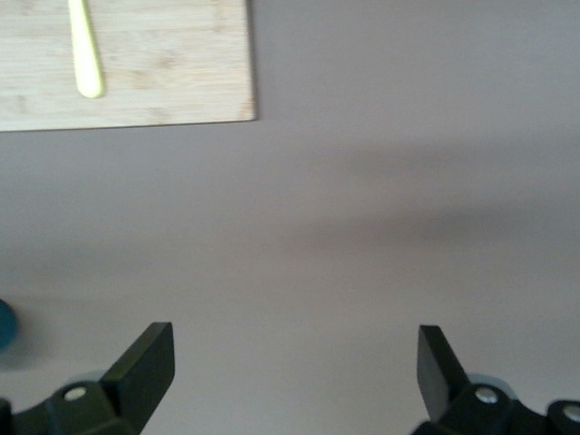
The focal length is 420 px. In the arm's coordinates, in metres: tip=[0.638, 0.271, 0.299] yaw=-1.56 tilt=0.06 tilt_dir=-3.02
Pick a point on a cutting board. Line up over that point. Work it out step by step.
Cutting board: at (144, 52)
Going straight down, the gripper lands at: (313, 187)
Offset right in the image ≈ -0.171 m
Offset up in the image ≈ 0.146 m
Image right, in the arm's axes = (cos(yaw), sin(yaw)) = (cos(-1.56), sin(-1.56)) = (0.011, -1.000)
Image up, in the arm's axes = (-sin(yaw), cos(yaw)) = (1.000, 0.011)
Move = offset right × image right + offset up × image up = -0.171 × (0.011, -1.000) + 0.146 × (1.000, 0.011) = (0.144, 0.173) m
Target = tip + move = (0.638, 0.271) + (0.144, 0.173) = (0.782, 0.444) m
Distance to move = √(0.144² + 0.173²) = 0.225 m
Lined up before the move (within 0.02 m)? 0.225 ≥ 0.02, so no
